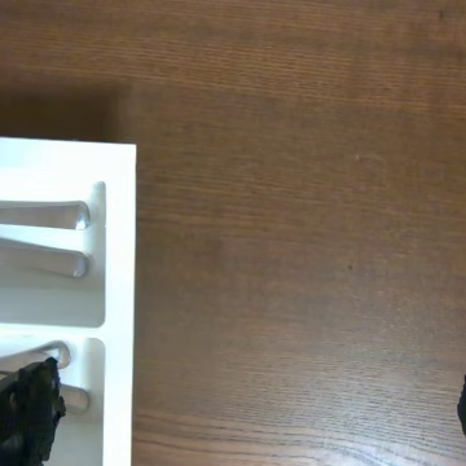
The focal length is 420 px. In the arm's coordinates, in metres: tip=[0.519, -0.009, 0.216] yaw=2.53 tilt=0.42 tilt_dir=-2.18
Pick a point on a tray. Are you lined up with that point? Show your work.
Tray: at (117, 259)
Going straight down, the gripper lands at: (259, 277)
Error right in the picture ~ -0.088 m
Error up in the picture ~ 0.016 m
Picture right, in the arm's axes = (cos(yaw), sin(yaw)) = (cos(2.53), sin(2.53)) = (-0.819, 0.574)
Picture up, in the arm's axes = (-sin(yaw), cos(yaw)) = (-0.574, -0.819)
Move = error right * picture right + error up * picture up = -0.088 * (-0.819, 0.574) + 0.016 * (-0.574, -0.819) = (0.063, -0.064) m
Target = tip + move = (0.519, -0.009) + (0.063, -0.064) = (0.582, -0.073) m
Distance to move = sqrt(0.063**2 + (-0.064)**2) = 0.090 m
Lined up (within 0.02 m)? 0.090 >= 0.02, so no
